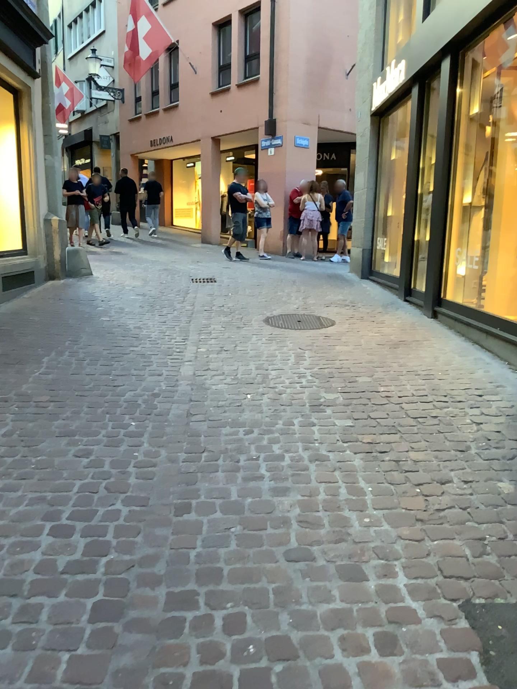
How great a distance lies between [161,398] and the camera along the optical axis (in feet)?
11.5

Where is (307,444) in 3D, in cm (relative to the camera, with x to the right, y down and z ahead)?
(25, 55, 292)

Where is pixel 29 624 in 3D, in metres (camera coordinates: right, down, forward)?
(-0.66, 0.83, 1.66)

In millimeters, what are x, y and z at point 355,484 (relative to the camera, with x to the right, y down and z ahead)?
(429, 646, 2510)

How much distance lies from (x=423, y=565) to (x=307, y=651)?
0.57 m

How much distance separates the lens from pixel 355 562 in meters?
1.96

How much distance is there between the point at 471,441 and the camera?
293 centimetres

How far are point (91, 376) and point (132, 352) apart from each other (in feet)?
2.07

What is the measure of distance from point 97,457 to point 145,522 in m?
0.62

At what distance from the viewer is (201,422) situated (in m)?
3.17

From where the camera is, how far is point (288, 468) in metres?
2.66

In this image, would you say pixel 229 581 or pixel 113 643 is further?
pixel 229 581

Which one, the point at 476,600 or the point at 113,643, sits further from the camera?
the point at 476,600

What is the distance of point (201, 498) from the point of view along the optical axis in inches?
94.0

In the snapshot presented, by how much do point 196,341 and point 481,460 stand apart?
8.76ft

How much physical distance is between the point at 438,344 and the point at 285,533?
3.02m

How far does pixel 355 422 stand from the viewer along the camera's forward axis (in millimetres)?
3176

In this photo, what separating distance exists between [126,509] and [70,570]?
40 cm

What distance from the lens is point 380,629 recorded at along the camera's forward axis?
5.44ft

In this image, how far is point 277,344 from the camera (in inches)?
186
